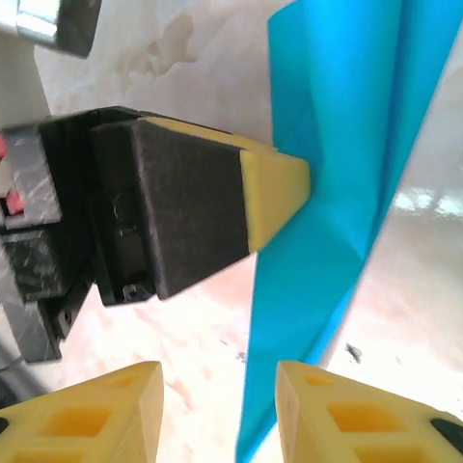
In the gripper's forward direction, the gap from the tips to the cyan-blue paper located at column 358, row 63 measures 7.4 centimeters.
Relative to my fingers, the cyan-blue paper located at column 358, row 63 is on my right.
To line the gripper up with the cyan-blue paper located at column 358, row 63 in its own frame, it must move 6.9 centimeters up.
